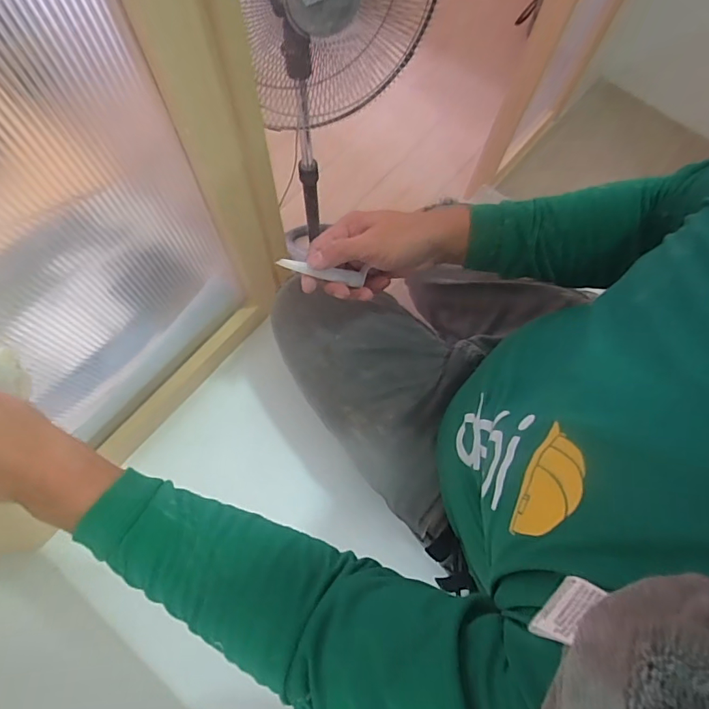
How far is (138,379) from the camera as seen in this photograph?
640mm

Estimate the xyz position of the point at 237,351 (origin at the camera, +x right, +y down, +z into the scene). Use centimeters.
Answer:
(-18.1, -0.5, 73.0)

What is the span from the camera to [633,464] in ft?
0.690

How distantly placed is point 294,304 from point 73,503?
33.1 centimetres

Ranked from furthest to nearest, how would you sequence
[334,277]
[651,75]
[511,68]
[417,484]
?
[511,68]
[651,75]
[417,484]
[334,277]

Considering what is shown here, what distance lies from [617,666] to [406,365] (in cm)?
45.2

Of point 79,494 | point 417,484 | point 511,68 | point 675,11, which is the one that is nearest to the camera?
point 79,494

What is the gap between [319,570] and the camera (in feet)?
1.152

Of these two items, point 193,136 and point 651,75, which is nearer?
point 193,136

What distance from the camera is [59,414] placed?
585mm

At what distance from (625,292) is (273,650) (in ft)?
1.094

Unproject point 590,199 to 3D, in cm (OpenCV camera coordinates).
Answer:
(22.4, -14.8, 44.8)

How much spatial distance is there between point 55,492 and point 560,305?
54.1 cm

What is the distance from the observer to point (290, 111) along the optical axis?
761 mm

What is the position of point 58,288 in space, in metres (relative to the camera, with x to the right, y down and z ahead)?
(-0.426, -0.095, 0.676)

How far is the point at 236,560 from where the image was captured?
0.332m

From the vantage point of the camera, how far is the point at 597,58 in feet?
5.133

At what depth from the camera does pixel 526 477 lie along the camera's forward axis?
0.863 feet

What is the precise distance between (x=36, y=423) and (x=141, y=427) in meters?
0.362

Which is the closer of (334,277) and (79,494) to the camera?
(79,494)

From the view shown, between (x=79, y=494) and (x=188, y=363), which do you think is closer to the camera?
(x=79, y=494)

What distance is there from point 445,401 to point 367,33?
621mm

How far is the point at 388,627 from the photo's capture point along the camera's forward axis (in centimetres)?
26.4
